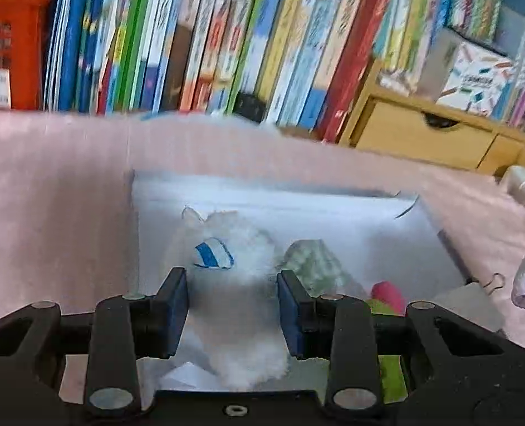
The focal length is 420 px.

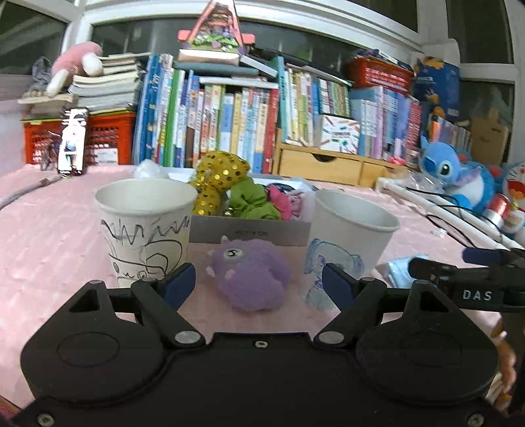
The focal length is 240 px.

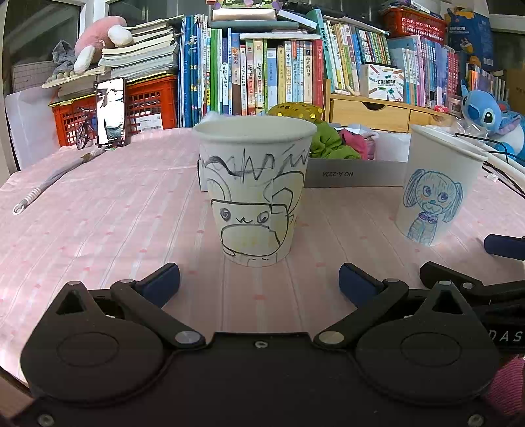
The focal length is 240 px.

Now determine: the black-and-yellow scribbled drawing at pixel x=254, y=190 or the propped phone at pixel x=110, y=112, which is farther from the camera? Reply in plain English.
The propped phone, it's more distant.
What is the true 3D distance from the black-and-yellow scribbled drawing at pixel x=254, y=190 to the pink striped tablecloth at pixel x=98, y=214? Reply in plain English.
My estimate is 19.0 cm.
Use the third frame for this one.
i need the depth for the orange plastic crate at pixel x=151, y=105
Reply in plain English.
The depth is 50.1 cm.
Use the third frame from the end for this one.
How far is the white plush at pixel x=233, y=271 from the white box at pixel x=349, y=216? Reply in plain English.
It's about 28.0 cm.
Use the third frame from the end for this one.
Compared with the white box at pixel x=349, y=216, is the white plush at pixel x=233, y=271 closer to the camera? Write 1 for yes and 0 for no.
1
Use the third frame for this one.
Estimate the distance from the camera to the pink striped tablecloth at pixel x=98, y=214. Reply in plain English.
Approximately 21.8 cm.
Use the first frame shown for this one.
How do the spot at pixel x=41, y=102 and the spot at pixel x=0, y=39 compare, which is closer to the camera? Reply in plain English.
The spot at pixel x=0, y=39 is closer to the camera.
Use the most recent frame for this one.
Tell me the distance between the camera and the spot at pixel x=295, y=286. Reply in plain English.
It's about 14.6 cm away.
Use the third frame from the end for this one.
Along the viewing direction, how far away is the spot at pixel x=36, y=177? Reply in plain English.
Depth: 32.2 cm.
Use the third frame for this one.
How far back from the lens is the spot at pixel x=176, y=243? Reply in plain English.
18.2 cm from the camera.
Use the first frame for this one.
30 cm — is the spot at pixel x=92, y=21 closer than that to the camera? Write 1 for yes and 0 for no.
0
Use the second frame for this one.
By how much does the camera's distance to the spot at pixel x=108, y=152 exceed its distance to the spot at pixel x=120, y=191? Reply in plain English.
It's 34.4 cm deeper.
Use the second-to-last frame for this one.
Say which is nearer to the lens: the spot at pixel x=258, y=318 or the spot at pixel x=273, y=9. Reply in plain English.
It's the spot at pixel x=258, y=318.
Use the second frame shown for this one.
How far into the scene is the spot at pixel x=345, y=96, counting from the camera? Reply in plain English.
Around 64.7 cm.
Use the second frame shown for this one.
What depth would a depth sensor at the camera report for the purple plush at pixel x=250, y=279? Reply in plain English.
Approximately 18.0 cm.
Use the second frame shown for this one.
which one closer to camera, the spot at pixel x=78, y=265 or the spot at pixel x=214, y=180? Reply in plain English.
The spot at pixel x=78, y=265 is nearer.
